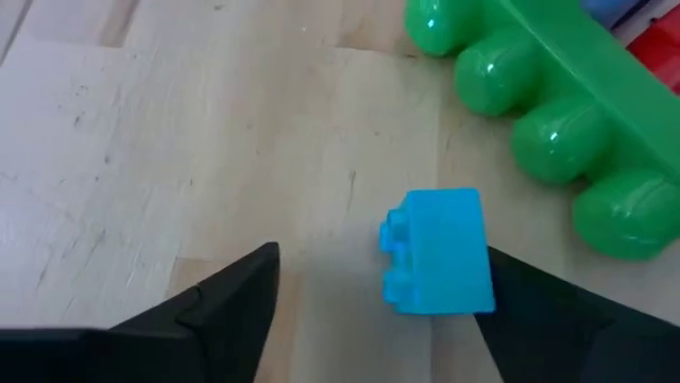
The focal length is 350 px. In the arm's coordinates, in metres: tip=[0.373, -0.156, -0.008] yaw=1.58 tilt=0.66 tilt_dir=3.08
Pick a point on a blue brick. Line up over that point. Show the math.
Blue brick: pixel (439, 253)
Going straight down, the gripper lands at: (374, 254)
Error right in the picture ≈ 0.013 m
Error up in the picture ≈ -0.003 m
Picture right, in the arm's axes = (cos(yaw), sin(yaw)) = (cos(1.58), sin(1.58)) = (-0.009, 1.000)
Picture up, in the arm's axes = (-sin(yaw), cos(yaw)) = (-1.000, -0.009)
Move = error right × picture right + error up × picture up = 0.013 × (-0.009, 1.000) + (-0.003) × (-1.000, -0.009) = (0.003, 0.013) m
Target = tip + move = (0.373, -0.156) + (0.003, 0.013) = (0.376, -0.143) m
Length of the move = √(0.003² + 0.013²) = 0.013 m
Lined up already (within 0.02 m)? 0.013 < 0.02, so yes
